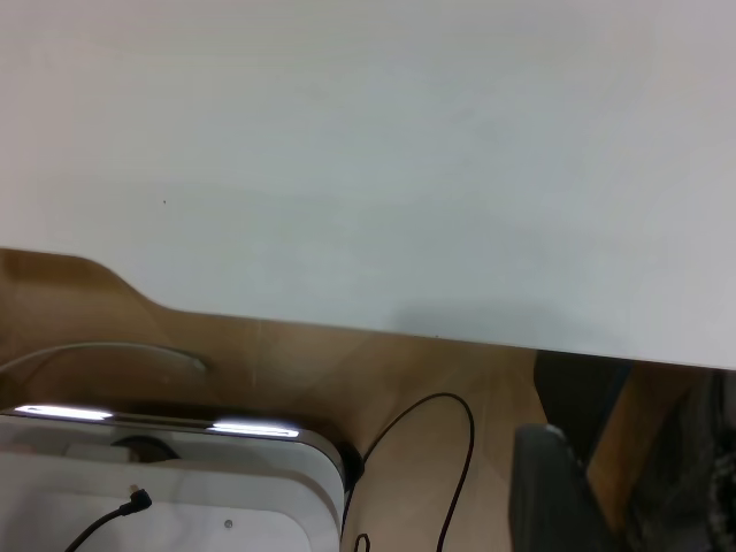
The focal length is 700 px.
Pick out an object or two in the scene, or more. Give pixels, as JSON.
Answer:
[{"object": "black cord", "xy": [470, 446]}]

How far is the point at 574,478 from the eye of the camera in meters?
0.10

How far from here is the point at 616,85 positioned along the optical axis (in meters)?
0.41

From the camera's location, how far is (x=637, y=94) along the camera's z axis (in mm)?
410

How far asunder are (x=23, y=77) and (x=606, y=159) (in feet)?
1.12

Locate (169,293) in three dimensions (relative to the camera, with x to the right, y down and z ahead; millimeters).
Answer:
(-112, 7, 410)

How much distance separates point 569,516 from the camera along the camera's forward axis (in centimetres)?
9.1

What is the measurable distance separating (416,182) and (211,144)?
0.12 meters

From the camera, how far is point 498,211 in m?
0.41

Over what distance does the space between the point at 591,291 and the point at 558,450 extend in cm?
31.6

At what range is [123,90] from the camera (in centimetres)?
41.0

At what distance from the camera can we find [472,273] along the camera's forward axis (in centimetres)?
41.0

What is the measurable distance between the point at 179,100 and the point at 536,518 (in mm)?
370

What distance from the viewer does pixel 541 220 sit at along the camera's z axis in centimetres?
41.0

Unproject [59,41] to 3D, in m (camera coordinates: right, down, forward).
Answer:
(-0.176, -0.140, 0.411)
